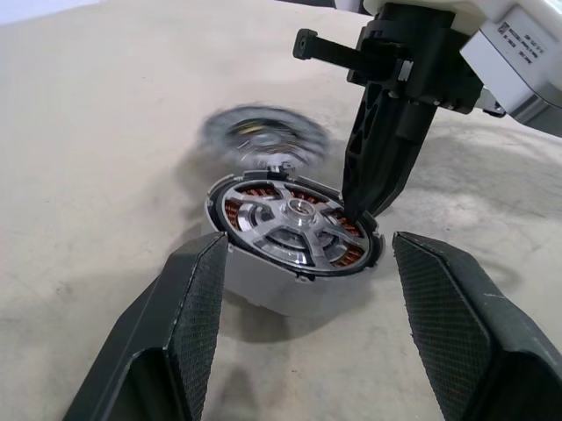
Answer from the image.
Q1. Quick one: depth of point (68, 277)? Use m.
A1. From the lens, point (68, 277) is about 0.178 m away.

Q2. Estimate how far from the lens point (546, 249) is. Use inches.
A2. Measured from the camera, point (546, 249) is 8.1 in away.

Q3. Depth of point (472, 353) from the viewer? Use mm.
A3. From the viewpoint of this photo, point (472, 353) is 63 mm away.

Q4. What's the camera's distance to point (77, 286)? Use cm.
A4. Point (77, 286) lies at roughly 17.4 cm from the camera.

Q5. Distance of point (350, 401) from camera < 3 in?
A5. No.

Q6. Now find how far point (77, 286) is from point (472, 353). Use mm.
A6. The distance of point (472, 353) from point (77, 286) is about 178 mm.

